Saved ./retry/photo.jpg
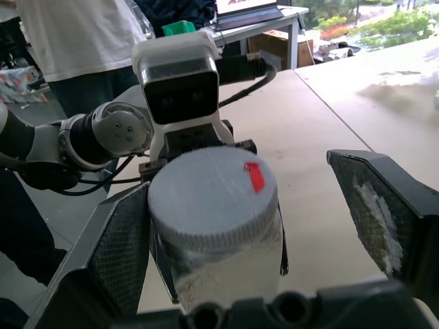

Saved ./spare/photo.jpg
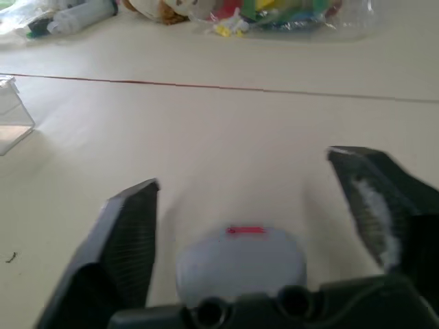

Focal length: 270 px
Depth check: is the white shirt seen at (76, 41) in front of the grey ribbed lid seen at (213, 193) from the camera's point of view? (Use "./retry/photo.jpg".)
No.
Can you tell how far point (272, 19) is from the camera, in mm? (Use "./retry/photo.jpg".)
1169 mm.
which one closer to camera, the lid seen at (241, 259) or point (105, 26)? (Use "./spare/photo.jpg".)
The lid seen at (241, 259).
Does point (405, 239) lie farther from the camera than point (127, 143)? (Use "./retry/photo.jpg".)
No.
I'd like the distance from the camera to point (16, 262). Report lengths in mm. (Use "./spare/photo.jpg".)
119 mm.
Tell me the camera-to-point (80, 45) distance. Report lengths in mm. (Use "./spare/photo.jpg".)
356 mm.
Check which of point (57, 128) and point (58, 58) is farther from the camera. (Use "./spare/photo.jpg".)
Point (58, 58).
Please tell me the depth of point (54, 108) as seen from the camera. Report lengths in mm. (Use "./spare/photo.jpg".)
230 mm.
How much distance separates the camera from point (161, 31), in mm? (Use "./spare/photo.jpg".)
354 mm.
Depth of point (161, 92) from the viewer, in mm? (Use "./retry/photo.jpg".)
139 mm.
